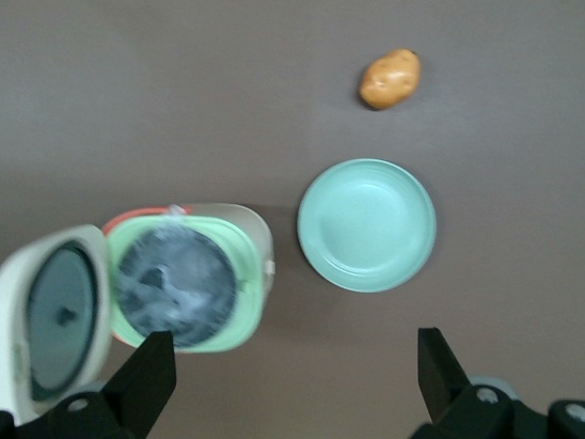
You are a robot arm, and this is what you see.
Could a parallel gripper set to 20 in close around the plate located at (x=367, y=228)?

yes

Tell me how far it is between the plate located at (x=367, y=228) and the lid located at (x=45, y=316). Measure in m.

approximately 0.411 m

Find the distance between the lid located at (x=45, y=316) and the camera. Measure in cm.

approximately 37.7 cm

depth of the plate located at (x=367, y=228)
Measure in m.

approximately 0.625 m

